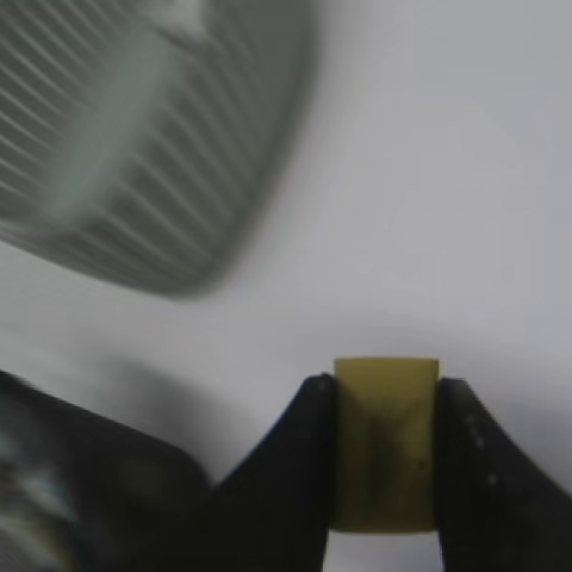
Compute the real length of the small tan block eraser. Report lengths in centimeters. Tell me briefly. -> I make the small tan block eraser about 3.2 centimeters.
How much jaw opening does the small tan block eraser require? Report lengths in centimeters. Tell me briefly. -> I'd say 1.8 centimeters.
i need the depth for the small tan block eraser
Report lengths in centimeters. Tell me briefly. -> It's about 10.9 centimeters away.
